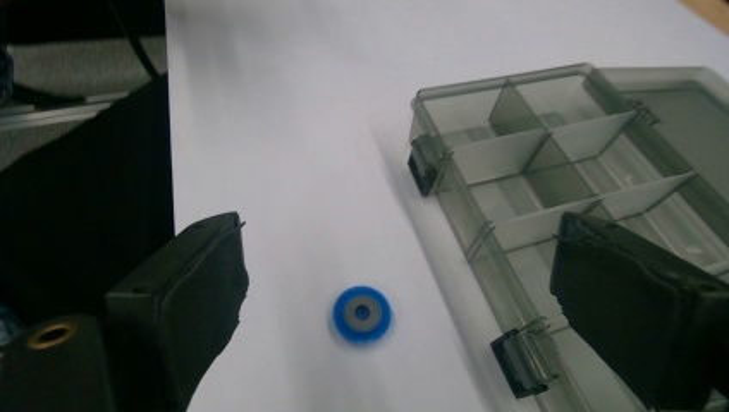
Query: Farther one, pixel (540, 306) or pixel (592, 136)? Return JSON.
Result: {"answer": "pixel (592, 136)"}
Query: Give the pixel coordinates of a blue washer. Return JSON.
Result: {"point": [363, 315]}
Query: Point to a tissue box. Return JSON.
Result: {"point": null}
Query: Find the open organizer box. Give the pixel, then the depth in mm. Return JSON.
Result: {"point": [594, 172], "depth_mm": 252}
